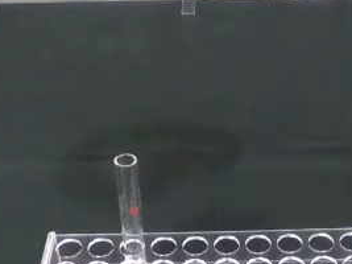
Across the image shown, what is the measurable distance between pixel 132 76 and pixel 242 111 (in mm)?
144

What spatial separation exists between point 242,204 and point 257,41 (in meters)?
0.300

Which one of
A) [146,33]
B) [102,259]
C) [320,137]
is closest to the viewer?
[102,259]

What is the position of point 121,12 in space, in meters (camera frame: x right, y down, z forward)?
(-0.068, -0.153, 1.058)

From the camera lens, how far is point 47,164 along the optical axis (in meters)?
0.810

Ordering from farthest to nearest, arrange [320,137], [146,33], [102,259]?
[146,33] → [320,137] → [102,259]

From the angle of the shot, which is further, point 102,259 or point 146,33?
point 146,33

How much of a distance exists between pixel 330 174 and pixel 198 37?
0.299 meters

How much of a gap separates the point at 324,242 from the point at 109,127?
0.318 m

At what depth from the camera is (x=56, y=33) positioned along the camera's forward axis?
3.349 feet

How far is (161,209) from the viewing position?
29.38 inches

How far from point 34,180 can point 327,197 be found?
28.2cm

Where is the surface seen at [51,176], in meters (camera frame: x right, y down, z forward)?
(-0.121, 0.043, 0.794)

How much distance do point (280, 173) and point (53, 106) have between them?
0.269 meters

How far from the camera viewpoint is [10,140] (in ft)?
2.774

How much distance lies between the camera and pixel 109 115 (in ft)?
2.868

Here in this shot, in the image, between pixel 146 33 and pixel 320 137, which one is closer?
pixel 320 137

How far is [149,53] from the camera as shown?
97.4cm

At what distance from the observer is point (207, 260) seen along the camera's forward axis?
0.609 metres

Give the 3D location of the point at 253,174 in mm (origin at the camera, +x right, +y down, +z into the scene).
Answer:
(76, 42, 780)

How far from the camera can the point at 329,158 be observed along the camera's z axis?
0.795 metres

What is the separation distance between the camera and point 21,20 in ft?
3.443
